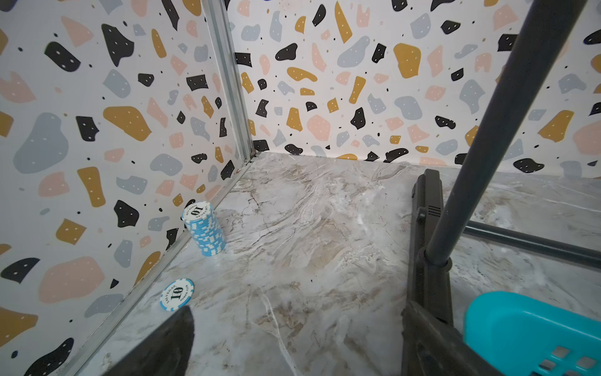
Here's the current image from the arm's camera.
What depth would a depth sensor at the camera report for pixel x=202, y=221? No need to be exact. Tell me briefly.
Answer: Looking through the camera, pixel x=202, y=221 is about 28 cm away.
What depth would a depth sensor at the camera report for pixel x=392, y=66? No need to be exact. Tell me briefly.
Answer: Looking through the camera, pixel x=392, y=66 is about 39 cm away.
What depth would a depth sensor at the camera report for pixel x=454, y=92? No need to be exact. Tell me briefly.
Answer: Looking through the camera, pixel x=454, y=92 is about 39 cm away.
